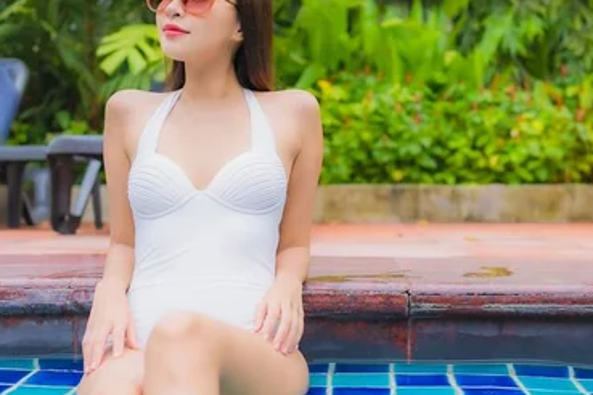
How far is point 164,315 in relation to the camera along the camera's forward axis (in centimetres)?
166

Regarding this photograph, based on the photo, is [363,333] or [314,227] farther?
[314,227]

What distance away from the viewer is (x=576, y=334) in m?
2.30

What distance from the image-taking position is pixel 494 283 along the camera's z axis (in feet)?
7.81

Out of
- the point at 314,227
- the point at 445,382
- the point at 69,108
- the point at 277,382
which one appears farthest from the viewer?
the point at 69,108

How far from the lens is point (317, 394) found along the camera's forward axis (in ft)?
6.68

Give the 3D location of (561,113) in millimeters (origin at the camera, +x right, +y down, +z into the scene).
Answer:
(1959, -623, 6503)

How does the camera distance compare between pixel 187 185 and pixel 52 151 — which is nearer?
pixel 187 185

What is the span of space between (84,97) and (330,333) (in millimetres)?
5409

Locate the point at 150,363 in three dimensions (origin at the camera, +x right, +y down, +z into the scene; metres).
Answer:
(-0.25, 0.29, 1.54)

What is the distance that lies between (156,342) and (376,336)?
91cm

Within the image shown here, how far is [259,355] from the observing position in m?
1.75

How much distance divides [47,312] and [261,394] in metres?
0.83

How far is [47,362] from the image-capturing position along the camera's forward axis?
2.42 metres

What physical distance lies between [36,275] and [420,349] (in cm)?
111

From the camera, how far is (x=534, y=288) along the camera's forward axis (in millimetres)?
2290

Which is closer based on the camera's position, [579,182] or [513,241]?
[513,241]

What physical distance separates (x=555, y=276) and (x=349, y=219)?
3.78m

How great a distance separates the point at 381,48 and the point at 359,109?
3.17 feet

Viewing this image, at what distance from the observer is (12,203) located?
19.1 feet

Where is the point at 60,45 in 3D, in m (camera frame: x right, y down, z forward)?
(-1.83, -1.18, 6.94)

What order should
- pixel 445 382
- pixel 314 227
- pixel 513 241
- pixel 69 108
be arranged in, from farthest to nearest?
pixel 69 108
pixel 314 227
pixel 513 241
pixel 445 382

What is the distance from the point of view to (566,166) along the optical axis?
6495mm
